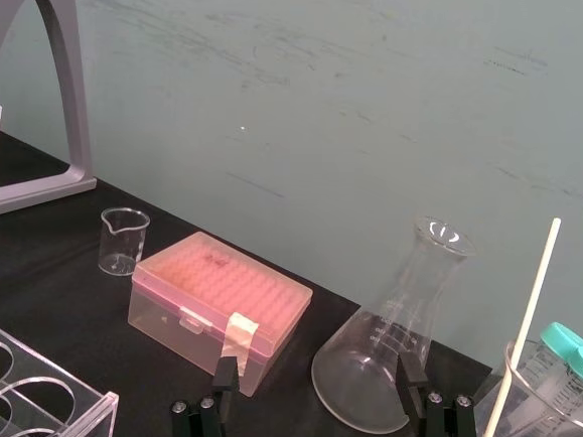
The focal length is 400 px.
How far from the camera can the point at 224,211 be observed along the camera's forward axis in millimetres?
761

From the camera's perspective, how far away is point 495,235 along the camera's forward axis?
60.9cm

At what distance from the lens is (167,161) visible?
0.77 meters

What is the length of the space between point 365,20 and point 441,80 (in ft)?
0.46

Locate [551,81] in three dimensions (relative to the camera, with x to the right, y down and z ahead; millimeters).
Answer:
(346, -183, 527)

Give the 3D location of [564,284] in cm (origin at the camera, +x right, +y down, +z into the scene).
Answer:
(41.7, 10.1, 59.6)

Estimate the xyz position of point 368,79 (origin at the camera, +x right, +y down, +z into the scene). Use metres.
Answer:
(0.115, -0.210, 0.601)

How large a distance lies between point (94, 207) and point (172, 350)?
0.21 meters

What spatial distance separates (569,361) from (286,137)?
51.6 centimetres

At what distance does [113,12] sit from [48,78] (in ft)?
0.68

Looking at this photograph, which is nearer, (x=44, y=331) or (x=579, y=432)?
(x=579, y=432)

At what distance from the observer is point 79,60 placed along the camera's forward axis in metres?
0.38

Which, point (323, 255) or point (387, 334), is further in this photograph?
point (323, 255)

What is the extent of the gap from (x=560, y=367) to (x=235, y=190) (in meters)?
0.58

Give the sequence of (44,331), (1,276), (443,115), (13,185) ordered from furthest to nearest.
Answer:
(443,115)
(13,185)
(1,276)
(44,331)

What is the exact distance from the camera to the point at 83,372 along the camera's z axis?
0.25 metres

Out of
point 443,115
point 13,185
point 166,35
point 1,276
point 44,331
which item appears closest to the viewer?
point 44,331

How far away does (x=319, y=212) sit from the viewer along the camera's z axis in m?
0.69

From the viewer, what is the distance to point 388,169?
2.074 feet

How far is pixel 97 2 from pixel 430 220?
73.1 centimetres

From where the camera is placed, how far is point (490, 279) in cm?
63.2

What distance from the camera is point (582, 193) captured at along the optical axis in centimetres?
55.3

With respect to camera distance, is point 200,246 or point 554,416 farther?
point 200,246
